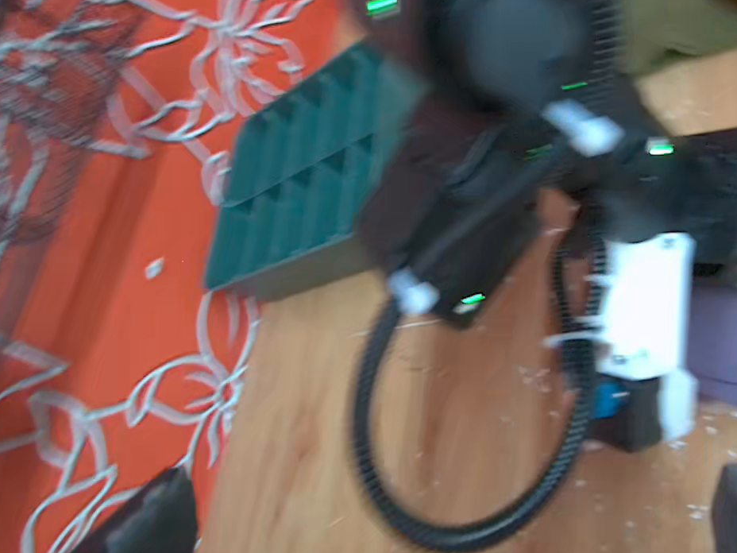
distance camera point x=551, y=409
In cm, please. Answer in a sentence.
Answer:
I'd say 39.5 cm.
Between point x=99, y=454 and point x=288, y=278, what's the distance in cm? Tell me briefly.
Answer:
Close to 26.8 cm.
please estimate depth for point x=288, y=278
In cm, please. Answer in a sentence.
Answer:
Its depth is about 63.0 cm.
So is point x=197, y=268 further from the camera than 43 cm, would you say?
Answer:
yep
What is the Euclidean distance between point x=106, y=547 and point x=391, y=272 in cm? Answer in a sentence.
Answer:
My estimate is 14.1 cm.
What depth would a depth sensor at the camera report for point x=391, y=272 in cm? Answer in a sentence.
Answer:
That's 21.4 cm.
